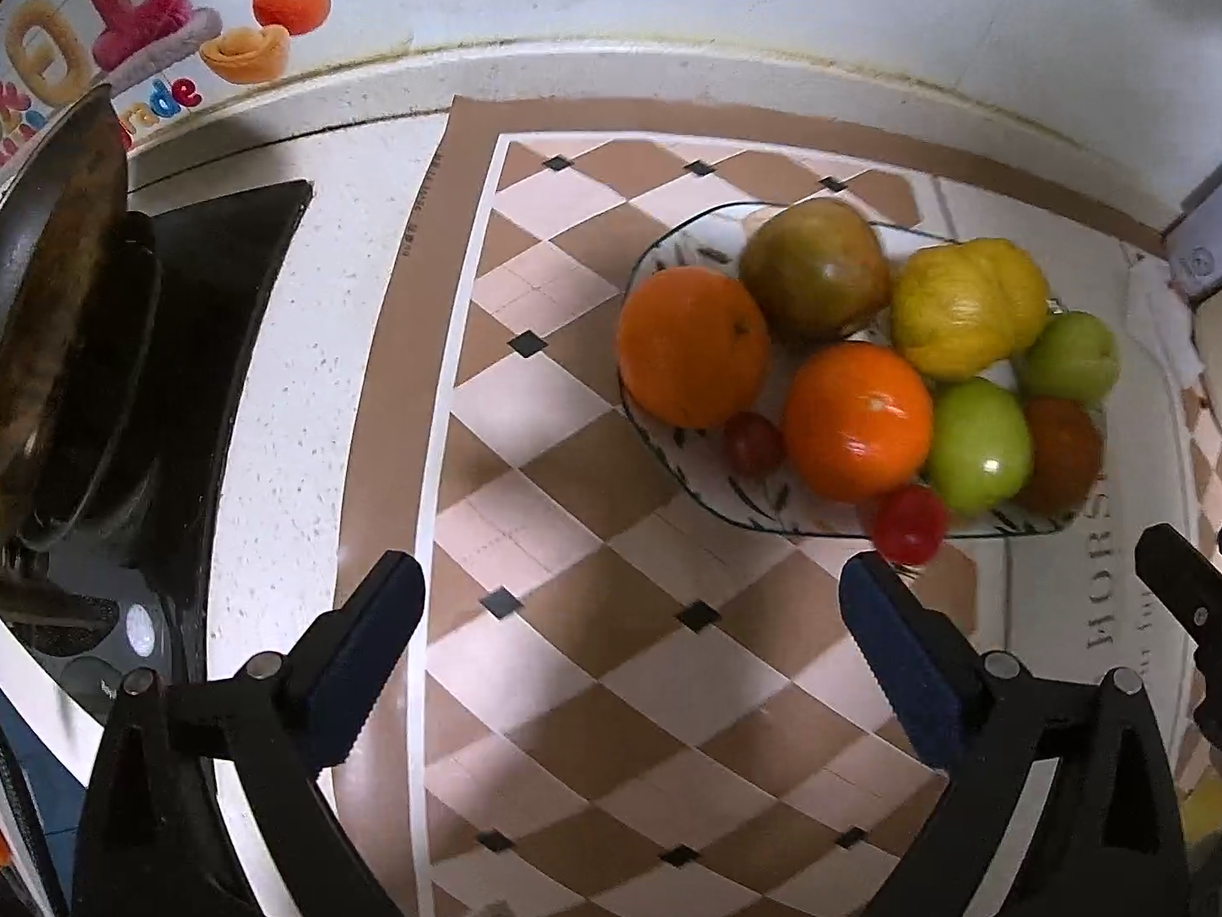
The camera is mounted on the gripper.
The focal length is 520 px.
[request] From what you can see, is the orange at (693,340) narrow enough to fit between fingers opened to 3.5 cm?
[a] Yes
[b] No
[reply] [b]
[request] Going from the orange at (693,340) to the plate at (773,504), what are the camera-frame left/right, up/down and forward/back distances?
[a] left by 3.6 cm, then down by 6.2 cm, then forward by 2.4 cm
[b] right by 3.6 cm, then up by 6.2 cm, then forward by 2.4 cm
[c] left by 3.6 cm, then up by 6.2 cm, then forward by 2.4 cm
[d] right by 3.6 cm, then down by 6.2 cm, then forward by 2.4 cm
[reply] [d]
